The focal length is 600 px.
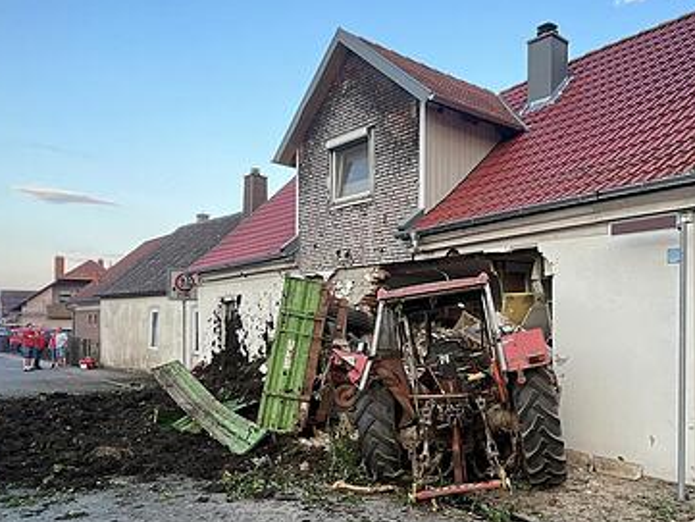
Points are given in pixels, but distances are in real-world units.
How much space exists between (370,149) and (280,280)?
154 inches

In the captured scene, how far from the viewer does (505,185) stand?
9.01 m

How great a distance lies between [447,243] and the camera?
9329mm

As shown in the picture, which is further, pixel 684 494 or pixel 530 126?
pixel 530 126

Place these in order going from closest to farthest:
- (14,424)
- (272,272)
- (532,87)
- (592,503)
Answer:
(592,503) → (14,424) → (532,87) → (272,272)

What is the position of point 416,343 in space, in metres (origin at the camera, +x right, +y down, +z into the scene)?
(0.86, 1.01, 7.21)

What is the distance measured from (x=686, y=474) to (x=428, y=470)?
9.11 feet

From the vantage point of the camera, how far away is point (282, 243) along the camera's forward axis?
46.7ft

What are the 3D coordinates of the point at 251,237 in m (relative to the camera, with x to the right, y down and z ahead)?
(-2.37, -0.55, 16.25)

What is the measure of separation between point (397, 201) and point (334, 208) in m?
1.98

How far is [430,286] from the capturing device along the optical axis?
6.47m

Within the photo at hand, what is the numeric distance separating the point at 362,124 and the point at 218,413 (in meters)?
5.93

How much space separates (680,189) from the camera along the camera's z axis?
615 centimetres

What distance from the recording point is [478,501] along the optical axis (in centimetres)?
549

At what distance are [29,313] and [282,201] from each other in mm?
56781

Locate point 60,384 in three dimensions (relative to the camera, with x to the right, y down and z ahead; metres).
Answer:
(-8.67, 3.88, 19.94)

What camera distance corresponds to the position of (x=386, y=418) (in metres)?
5.99

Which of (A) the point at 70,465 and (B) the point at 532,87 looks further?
(B) the point at 532,87

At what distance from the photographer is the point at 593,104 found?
31.0 feet

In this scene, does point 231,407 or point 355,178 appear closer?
point 231,407

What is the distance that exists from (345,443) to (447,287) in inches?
87.0

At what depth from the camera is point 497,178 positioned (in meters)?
9.48

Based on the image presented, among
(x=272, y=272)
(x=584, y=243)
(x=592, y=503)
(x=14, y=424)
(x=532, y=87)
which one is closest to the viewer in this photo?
(x=592, y=503)
